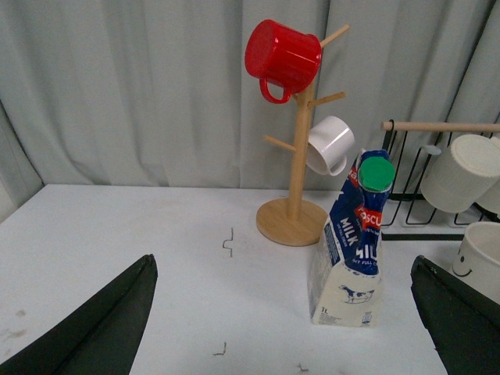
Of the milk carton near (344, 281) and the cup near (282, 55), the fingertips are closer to the milk carton.
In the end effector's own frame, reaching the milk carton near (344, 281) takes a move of 3 inches right, 6 inches down and 6 inches forward.
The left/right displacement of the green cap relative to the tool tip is 4 inches right.
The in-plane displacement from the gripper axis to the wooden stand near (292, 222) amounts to 2 inches right and 9 inches down.
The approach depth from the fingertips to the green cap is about 7 inches.
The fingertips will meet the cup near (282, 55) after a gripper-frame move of 1 inch right, 1 inch up and 12 inches forward.
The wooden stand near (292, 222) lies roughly 17 inches from the fingertips.
